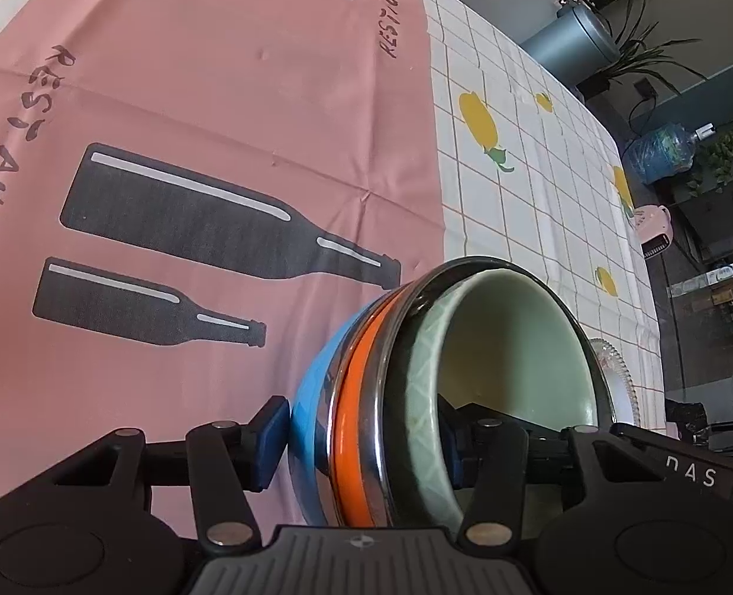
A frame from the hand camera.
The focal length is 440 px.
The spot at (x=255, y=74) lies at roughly 21.9 centimeters from the camera.
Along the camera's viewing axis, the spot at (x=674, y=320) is 179.0 centimeters out.
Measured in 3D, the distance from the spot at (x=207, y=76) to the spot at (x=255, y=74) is 2.9 centimeters.
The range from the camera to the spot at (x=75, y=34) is 15.9 centimeters.
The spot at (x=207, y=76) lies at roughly 20.0 centimeters from the camera.
